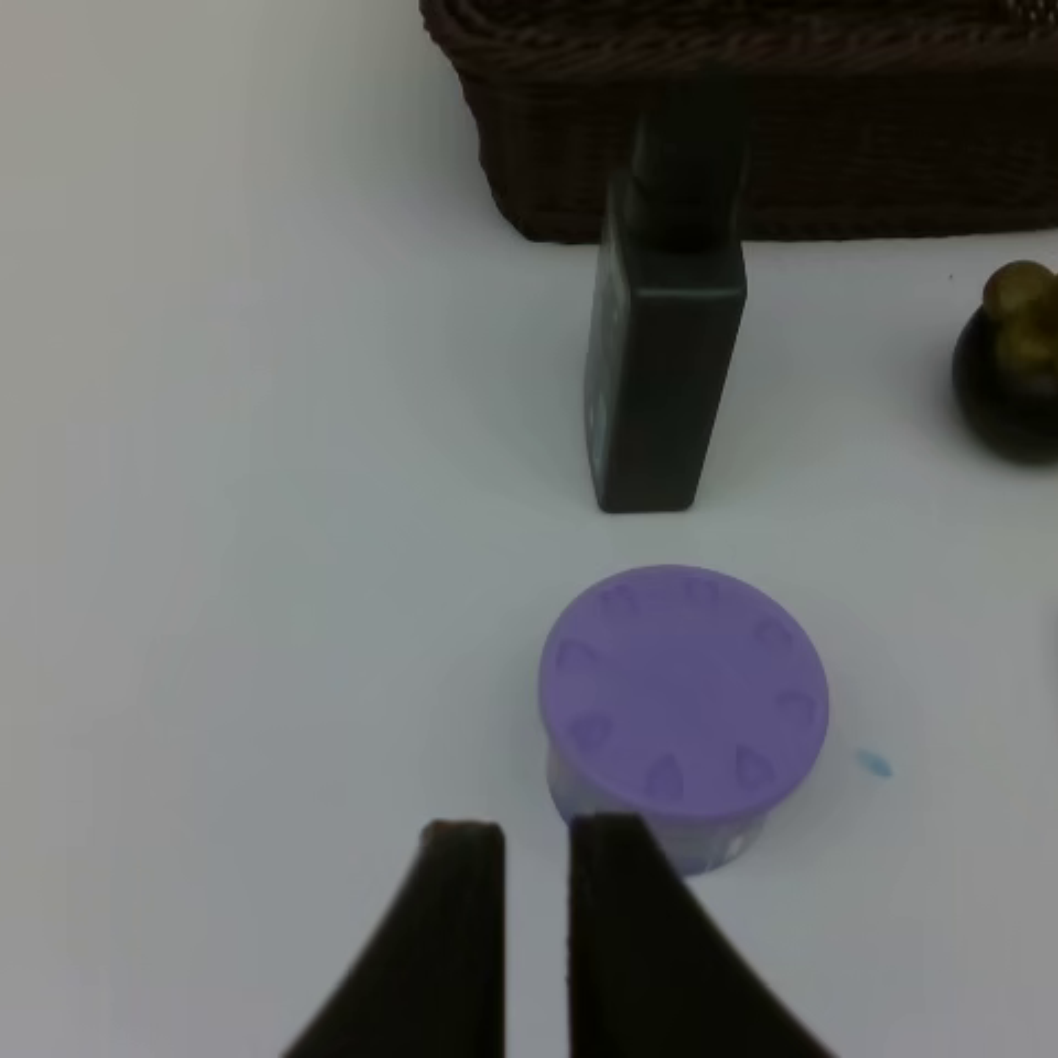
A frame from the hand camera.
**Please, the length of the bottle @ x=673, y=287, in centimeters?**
14 centimeters

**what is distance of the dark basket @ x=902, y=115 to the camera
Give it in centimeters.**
46 centimeters

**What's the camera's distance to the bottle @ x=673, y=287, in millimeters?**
368 millimeters

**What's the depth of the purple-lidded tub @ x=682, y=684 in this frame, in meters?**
0.35 meters

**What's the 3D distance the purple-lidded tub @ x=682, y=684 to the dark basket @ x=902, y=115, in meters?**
0.23 meters

